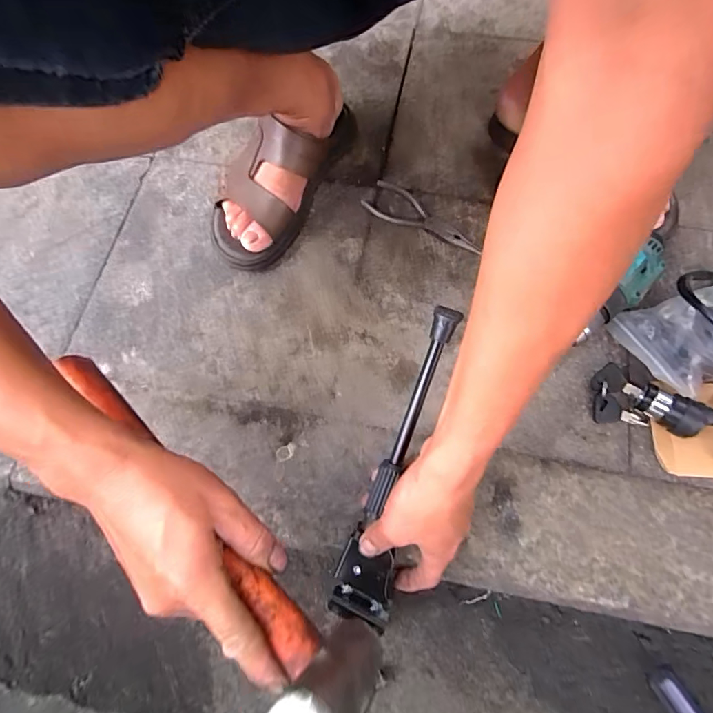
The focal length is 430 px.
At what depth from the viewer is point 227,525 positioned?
27.5 centimetres

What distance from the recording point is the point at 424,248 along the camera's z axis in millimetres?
509

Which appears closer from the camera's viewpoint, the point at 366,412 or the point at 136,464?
the point at 136,464

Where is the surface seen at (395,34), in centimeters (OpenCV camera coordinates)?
(5.9, -47.4, 62.9)

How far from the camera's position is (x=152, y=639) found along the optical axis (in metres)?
0.43

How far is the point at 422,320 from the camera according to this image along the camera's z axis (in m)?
0.48

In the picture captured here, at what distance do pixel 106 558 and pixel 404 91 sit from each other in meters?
0.67

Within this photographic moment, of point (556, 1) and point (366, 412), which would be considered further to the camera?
point (366, 412)

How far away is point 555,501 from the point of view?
403 millimetres

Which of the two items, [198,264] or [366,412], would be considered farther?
[198,264]

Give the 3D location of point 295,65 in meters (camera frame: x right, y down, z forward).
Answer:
(-0.058, -0.286, 0.425)

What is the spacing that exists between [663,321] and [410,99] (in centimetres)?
43.0

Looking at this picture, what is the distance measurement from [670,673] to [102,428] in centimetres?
49.8

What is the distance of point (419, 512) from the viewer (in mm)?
308

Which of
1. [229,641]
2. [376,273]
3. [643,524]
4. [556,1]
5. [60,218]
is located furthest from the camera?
[60,218]

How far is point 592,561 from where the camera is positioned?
1.256ft

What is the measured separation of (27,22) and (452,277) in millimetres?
397

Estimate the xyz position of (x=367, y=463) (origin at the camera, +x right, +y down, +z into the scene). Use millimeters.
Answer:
(12, 105, 429)

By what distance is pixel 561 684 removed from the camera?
391 millimetres

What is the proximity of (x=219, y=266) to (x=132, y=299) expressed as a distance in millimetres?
104

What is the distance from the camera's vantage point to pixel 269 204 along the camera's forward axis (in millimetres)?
489

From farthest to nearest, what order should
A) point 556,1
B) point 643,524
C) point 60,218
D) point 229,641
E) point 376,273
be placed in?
point 60,218 → point 376,273 → point 643,524 → point 229,641 → point 556,1

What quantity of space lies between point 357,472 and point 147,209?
414 millimetres
